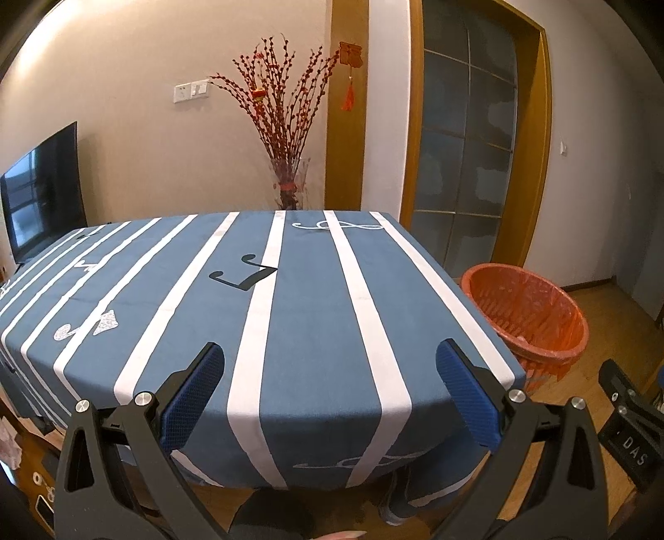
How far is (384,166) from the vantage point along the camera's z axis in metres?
1.060

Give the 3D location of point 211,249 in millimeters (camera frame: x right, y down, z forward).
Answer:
(-231, -40, 458)

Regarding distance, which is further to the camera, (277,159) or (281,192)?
(281,192)

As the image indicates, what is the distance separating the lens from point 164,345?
0.233 meters

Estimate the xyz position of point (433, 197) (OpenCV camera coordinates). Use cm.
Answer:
(64.1, -44.8, 146.9)

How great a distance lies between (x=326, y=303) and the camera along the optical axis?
0.328 metres

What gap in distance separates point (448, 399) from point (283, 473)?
0.730ft

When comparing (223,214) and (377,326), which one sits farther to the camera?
(223,214)

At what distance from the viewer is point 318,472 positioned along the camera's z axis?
0.253 meters

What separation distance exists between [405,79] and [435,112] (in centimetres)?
45.4

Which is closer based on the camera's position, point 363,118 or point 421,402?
point 421,402

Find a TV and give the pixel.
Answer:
(42, 200)

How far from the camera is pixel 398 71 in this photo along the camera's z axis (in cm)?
84.3

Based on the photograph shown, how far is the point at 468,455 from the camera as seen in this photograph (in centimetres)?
27.1

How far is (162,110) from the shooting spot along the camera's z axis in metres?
0.794

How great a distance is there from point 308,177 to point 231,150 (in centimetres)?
36.3

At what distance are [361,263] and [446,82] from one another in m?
1.435

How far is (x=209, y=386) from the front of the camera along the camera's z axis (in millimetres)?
94
